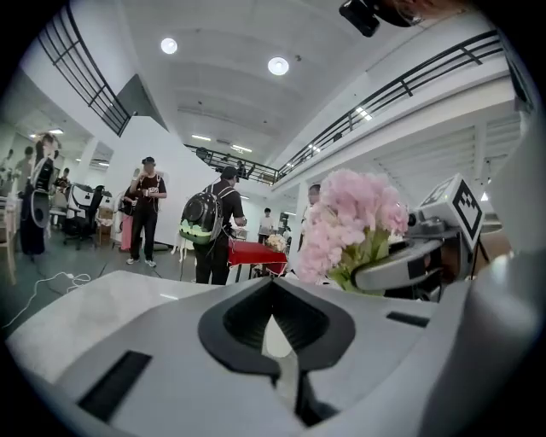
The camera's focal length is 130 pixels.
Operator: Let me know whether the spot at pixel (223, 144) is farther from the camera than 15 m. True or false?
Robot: false
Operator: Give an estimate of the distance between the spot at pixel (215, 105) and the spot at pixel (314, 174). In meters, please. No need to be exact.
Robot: ~5.9 m
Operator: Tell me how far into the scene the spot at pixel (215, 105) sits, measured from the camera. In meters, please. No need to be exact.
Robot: ~4.7 m
